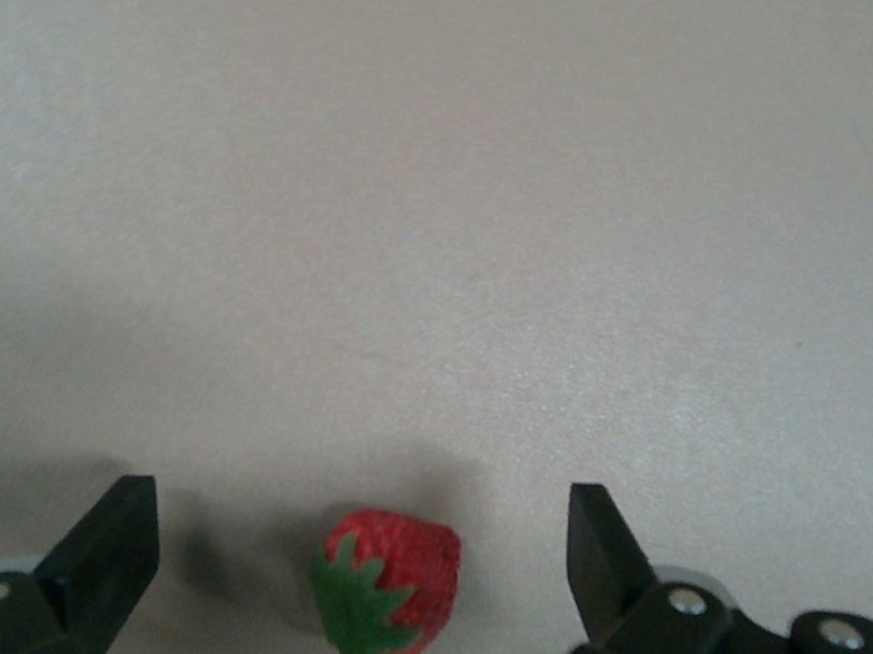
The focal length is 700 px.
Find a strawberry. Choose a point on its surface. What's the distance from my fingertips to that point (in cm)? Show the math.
Where the fingertips would meet: at (364, 522), depth: about 16.4 cm
Strawberry: at (385, 579), depth: about 14.5 cm
Forward = object depth - fingertip depth = 14.5 - 16.4 = -1.9 cm
Right of the fingertips: about 0.6 cm
Down from the fingertips: about 0.5 cm
Straight-line distance = sqrt(forward^2 + right^2 + down^2) = sqrt((-1.9)^2 + 0.6^2 + 0.5^2) = 2.1 cm
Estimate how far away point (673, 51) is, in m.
0.201
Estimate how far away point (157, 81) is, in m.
0.170
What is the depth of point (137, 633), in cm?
15.2
